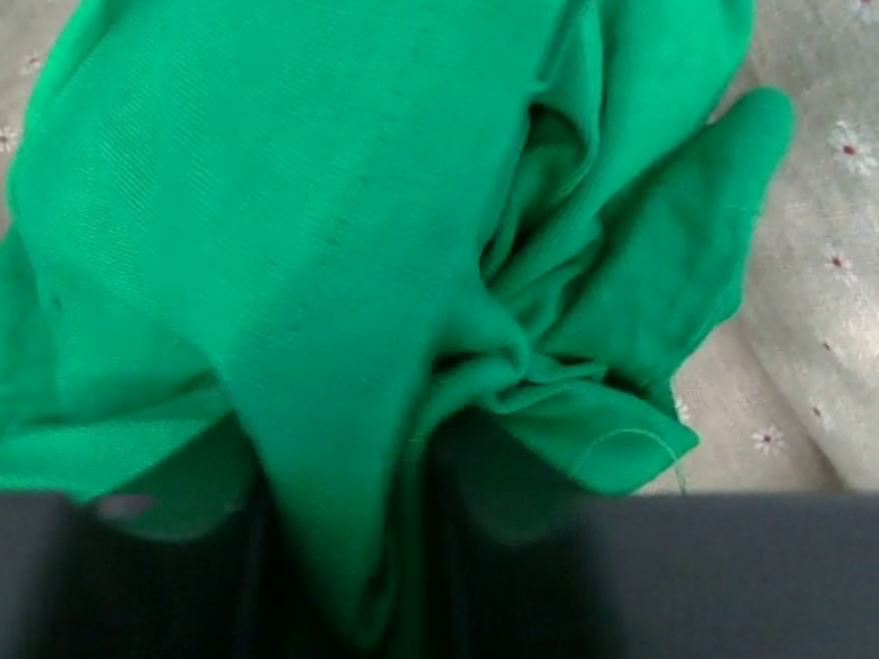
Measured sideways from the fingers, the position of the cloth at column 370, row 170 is 0.2 centimeters to the right.
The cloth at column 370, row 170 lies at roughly 9.9 centimeters from the camera.
